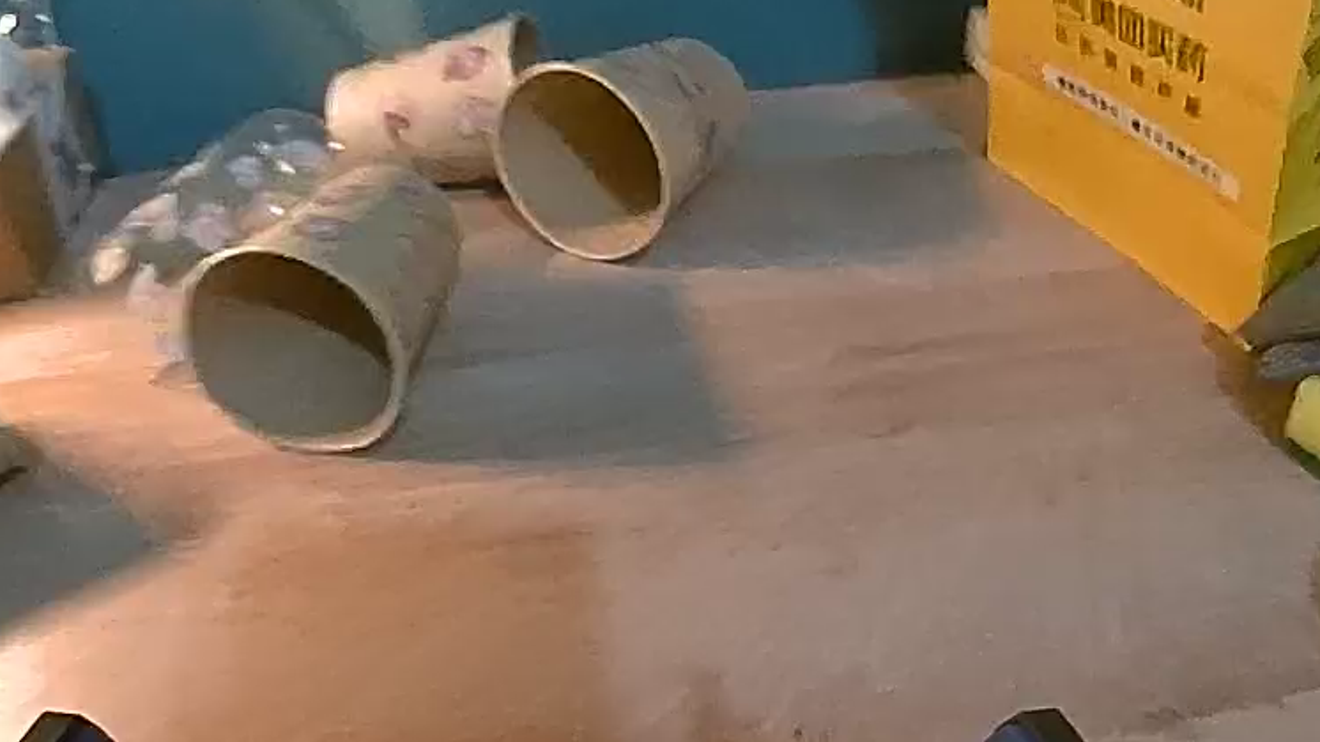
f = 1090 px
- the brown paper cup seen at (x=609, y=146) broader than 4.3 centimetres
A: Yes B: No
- A
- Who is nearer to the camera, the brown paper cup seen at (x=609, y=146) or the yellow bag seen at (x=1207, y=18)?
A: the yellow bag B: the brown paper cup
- A
